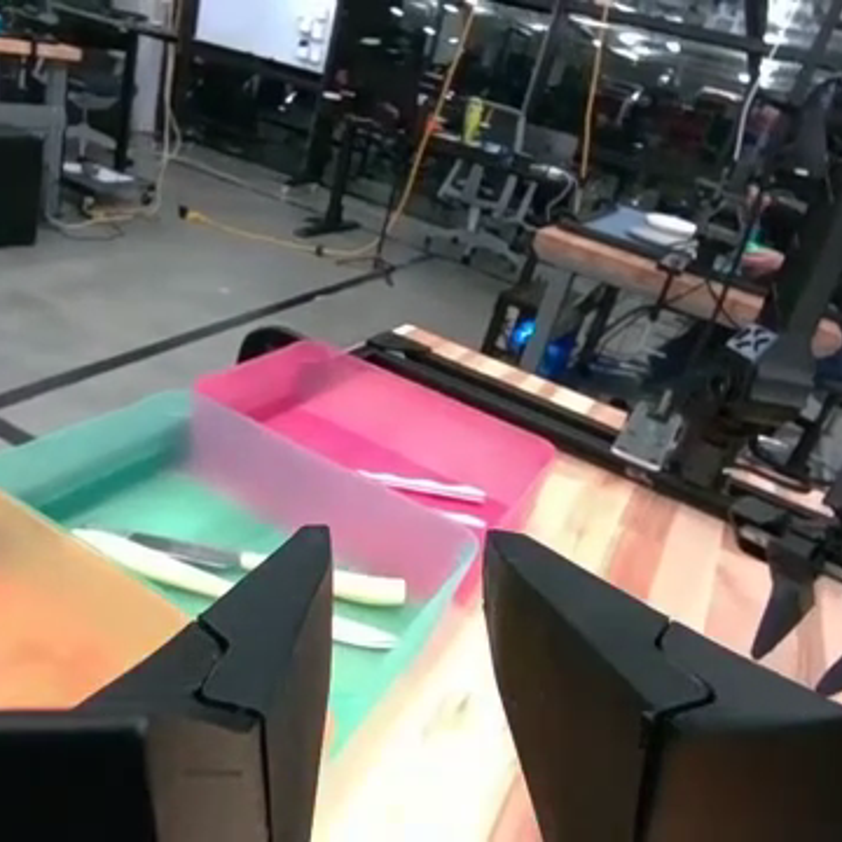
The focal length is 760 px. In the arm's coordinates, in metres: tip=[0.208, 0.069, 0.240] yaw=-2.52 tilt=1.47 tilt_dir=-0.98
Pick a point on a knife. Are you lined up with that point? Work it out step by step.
Knife: at (380, 592)
Where the gripper would land if it went straight down: below the image
Offset right in the image ≈ 0.075 m
Offset up in the image ≈ 0.299 m
Image right, in the arm's axes = (cos(yaw), sin(yaw)) = (cos(-2.52), sin(-2.52)) = (-0.813, -0.582)
Image up, in the arm's axes = (-sin(yaw), cos(yaw)) = (0.582, -0.813)
Move = offset right × image right + offset up × image up = 0.075 × (-0.813, -0.582) + 0.299 × (0.582, -0.813) = (0.113, -0.287) m
Goal = tip + move = (0.208, 0.069) + (0.113, -0.287) = (0.321, -0.218) m
Distance to move = √(0.113² + (-0.287)²) = 0.308 m
Lined up (within 0.02 m)? 0.308 ≥ 0.02, so no
